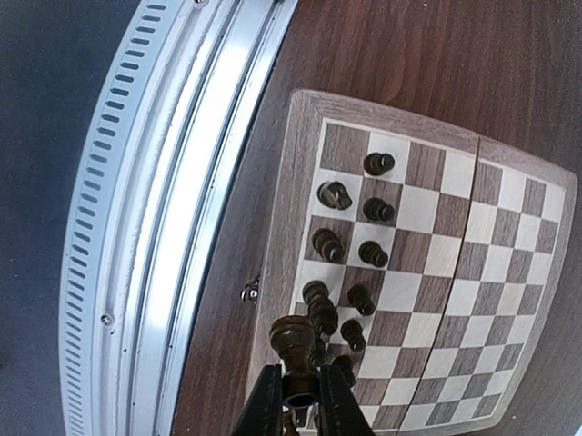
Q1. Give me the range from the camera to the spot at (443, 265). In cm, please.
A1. Roughly 21.1 cm

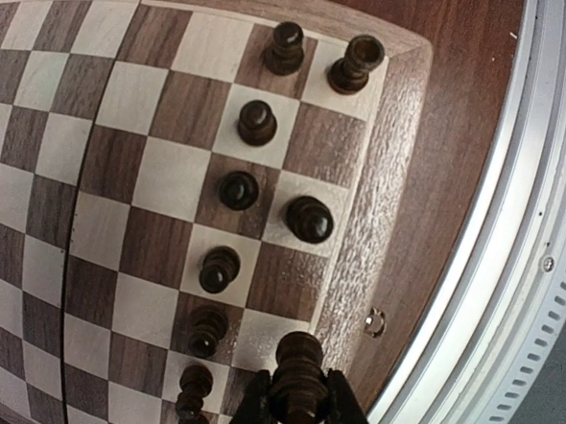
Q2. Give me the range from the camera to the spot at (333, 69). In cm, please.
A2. Roughly 12.5 cm

